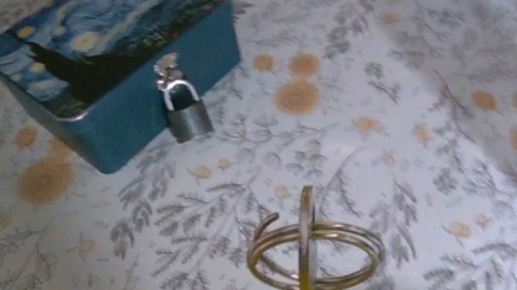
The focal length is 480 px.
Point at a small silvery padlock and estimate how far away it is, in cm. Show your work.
Position in the image: (186, 112)
Endpoints: (163, 57), (194, 136)
Span in pixels = √((194 - 163)² + (136 - 57)²) = 85 px
Physical span ≈ 6.8 cm
Depth = focal length × physical span / span in pixels = 480 × 6.8 / 85 = 38.4 cm
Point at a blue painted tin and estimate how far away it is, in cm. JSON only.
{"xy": [76, 60], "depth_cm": 36.3}
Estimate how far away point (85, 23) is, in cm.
38.8
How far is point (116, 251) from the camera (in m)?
0.350
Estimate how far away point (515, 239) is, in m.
0.338
